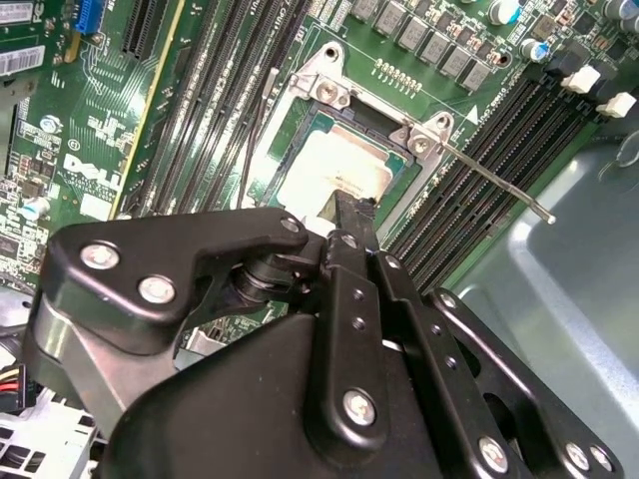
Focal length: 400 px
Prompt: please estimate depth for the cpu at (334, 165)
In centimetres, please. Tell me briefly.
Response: From the lens, the cpu at (334, 165) is about 17.3 centimetres away.

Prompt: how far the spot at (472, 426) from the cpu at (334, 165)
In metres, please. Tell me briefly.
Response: From the spot at (472, 426) to the cpu at (334, 165) it is 0.123 metres.

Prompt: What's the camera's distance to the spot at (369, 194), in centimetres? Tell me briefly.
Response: In this image, the depth of the spot at (369, 194) is roughly 17.9 centimetres.

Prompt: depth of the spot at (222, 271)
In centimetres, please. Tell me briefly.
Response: In this image, the depth of the spot at (222, 271) is roughly 9.7 centimetres.

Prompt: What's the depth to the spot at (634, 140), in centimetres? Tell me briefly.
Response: The spot at (634, 140) is at a depth of 15.6 centimetres.

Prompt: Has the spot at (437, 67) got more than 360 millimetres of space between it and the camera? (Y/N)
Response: N

